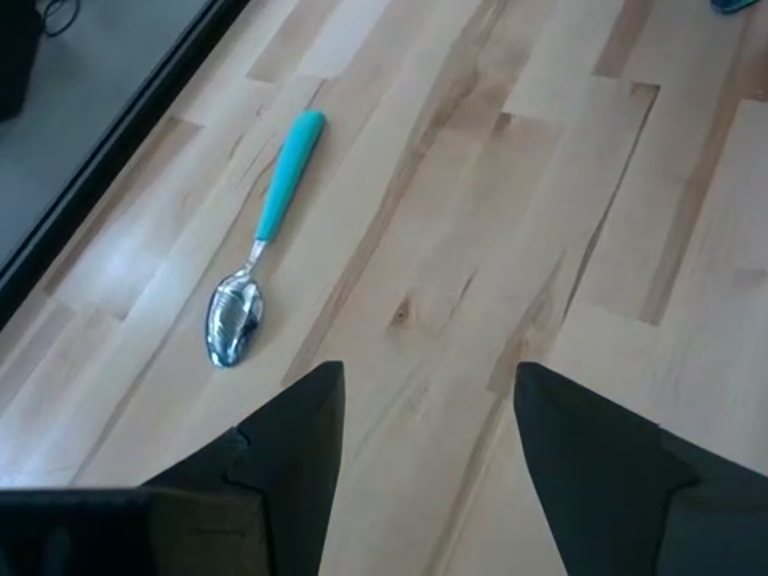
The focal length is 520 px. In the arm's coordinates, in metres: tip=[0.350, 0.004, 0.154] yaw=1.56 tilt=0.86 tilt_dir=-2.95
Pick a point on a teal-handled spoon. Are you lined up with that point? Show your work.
Teal-handled spoon: at (268, 224)
Where the gripper would land if lowered straight down: (484, 485)
Gap right in the picture ~ -0.126 m
Gap up in the picture ~ 0.166 m
Picture right, in the arm's axes = (cos(yaw), sin(yaw)) = (cos(1.56), sin(1.56)) = (0.011, 1.000)
Picture up, in the arm's axes = (-sin(yaw), cos(yaw)) = (-1.000, 0.011)
Move = gap right * picture right + gap up * picture up = -0.126 * (0.011, 1.000) + 0.166 * (-1.000, 0.011) = (-0.167, -0.124) m
New position = tip + move = (0.350, 0.004) + (-0.167, -0.124) = (0.183, -0.120) m
Length of the move = sqrt((-0.167)**2 + (-0.124)**2) = 0.208 m
Lined up (within 0.02 m)? 0.208 >= 0.02, so no
